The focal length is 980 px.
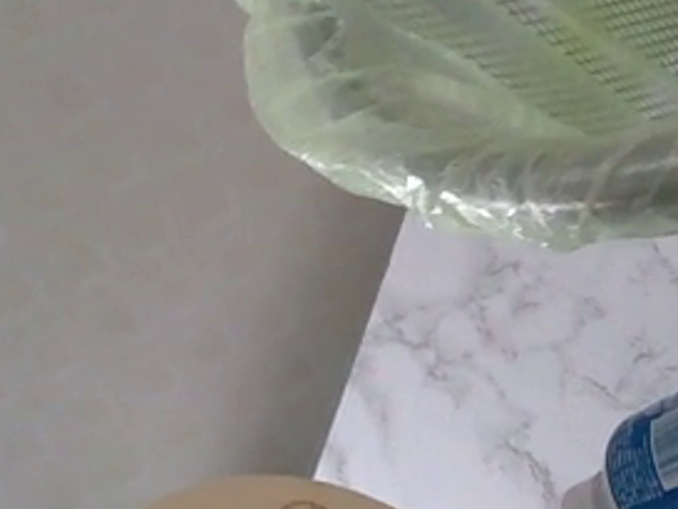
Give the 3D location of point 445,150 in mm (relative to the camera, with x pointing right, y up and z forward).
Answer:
(15, 14, 135)

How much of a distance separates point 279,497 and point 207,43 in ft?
2.117

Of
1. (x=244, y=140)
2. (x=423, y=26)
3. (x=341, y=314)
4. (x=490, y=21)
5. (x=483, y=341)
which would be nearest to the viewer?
(x=423, y=26)

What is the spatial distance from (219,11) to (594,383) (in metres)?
0.377

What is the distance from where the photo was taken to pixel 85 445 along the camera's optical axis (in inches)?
27.22

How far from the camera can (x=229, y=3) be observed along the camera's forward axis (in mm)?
704

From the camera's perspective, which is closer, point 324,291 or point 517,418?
point 517,418

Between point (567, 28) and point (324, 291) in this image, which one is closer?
point (567, 28)

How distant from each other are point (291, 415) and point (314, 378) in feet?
0.112

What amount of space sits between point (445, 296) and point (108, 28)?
0.279m

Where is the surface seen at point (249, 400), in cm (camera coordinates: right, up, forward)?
(-6.8, -11.2, 74.5)

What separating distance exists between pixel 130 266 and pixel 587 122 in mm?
507

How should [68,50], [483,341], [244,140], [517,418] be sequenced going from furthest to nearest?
[244,140] > [68,50] > [483,341] > [517,418]

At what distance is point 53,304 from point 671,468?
44.9cm

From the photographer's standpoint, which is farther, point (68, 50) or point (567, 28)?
point (68, 50)

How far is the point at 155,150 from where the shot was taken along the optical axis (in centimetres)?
69.1

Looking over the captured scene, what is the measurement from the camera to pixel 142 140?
687 mm

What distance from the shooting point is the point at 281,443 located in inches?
30.03

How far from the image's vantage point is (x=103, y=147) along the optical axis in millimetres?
675

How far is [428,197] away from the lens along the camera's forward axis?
0.442 feet

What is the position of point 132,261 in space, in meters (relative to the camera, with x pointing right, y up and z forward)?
(-0.142, -0.007, 0.693)

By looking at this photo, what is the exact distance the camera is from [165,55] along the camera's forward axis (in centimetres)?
68.8

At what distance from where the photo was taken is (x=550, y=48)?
0.241 m
